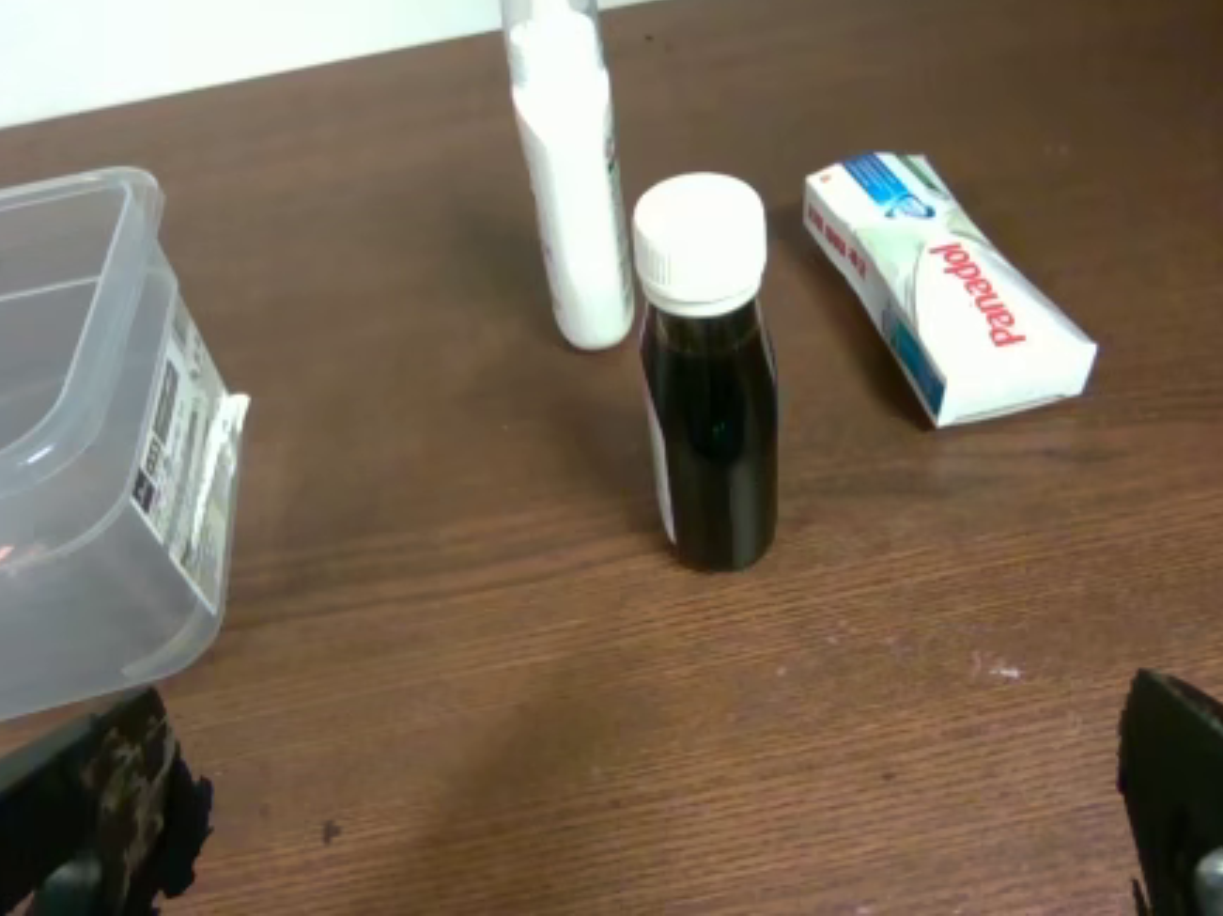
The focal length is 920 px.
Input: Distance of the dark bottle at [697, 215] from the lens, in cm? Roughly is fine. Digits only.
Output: 21
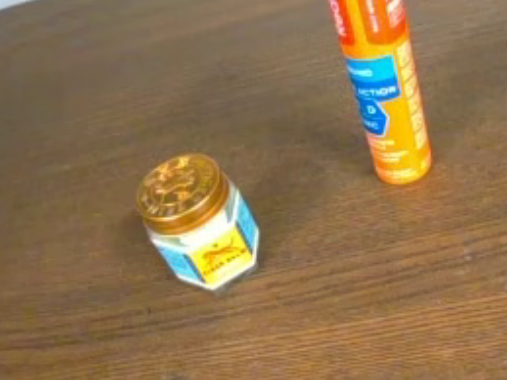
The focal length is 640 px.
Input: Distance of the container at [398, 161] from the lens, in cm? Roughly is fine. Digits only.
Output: 30
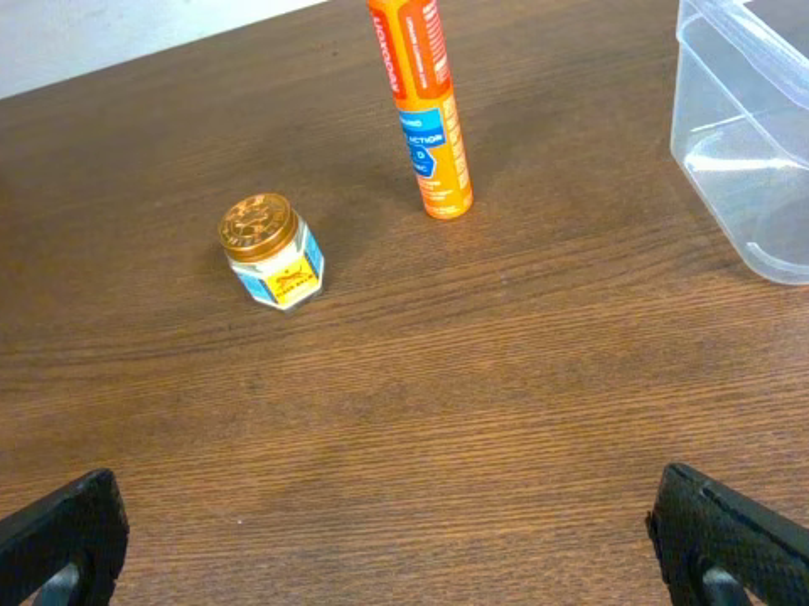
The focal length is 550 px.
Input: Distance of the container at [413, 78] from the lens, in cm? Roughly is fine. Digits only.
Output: 24
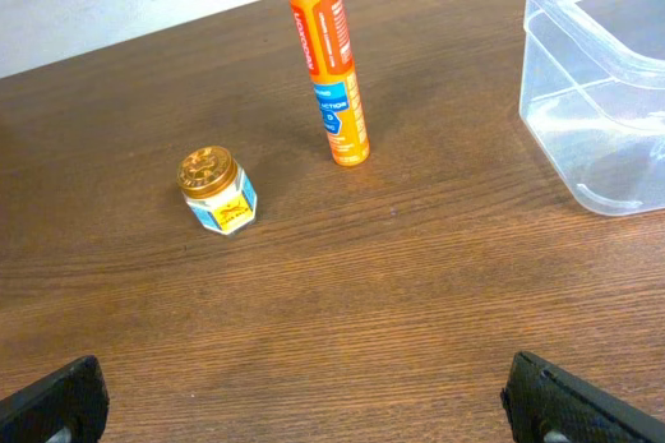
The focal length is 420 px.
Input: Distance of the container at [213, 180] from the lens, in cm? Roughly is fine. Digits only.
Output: 26
